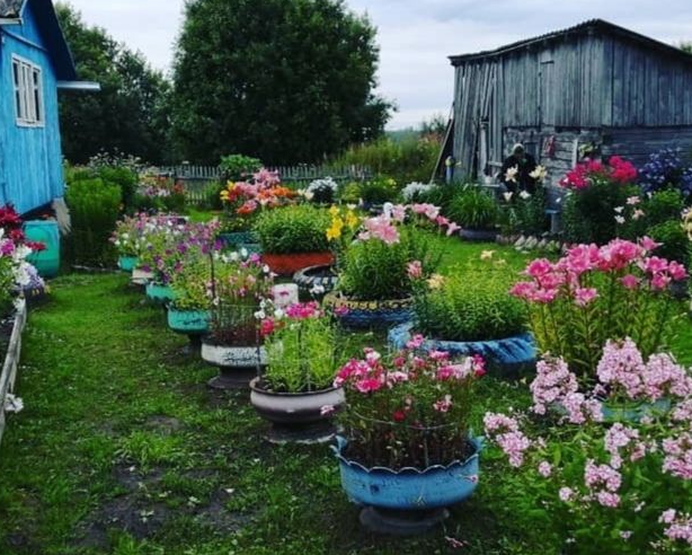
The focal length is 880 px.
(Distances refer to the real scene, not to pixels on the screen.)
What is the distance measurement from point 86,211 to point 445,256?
19.2 ft

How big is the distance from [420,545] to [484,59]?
18.5 metres

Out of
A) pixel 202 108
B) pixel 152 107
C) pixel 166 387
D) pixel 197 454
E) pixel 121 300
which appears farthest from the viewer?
pixel 152 107

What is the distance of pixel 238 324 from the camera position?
7151 millimetres

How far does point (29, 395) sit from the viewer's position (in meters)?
6.83

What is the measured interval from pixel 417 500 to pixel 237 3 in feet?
102

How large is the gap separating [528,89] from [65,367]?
44.6 feet

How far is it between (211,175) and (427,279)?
23.2 m

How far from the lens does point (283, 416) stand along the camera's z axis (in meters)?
5.62

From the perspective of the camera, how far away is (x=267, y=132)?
3269 centimetres

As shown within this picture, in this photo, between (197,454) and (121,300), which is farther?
(121,300)

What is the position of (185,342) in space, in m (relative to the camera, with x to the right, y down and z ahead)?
(-1.59, 0.64, 8.60)

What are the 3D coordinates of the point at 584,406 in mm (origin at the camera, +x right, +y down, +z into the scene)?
(836, 454, 3152)

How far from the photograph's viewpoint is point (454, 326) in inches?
283

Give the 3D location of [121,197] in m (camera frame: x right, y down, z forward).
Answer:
(-4.20, -1.49, 16.13)

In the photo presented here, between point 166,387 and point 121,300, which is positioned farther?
point 121,300

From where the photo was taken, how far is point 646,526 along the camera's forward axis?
8.83ft

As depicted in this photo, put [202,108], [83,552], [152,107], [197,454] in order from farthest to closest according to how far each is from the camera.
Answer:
[152,107], [202,108], [197,454], [83,552]

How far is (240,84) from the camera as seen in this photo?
108 ft

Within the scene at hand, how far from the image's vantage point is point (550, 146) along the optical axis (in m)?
17.2

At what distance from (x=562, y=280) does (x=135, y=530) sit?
3.17 m

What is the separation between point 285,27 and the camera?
107 ft

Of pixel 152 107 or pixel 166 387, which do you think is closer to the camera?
pixel 166 387
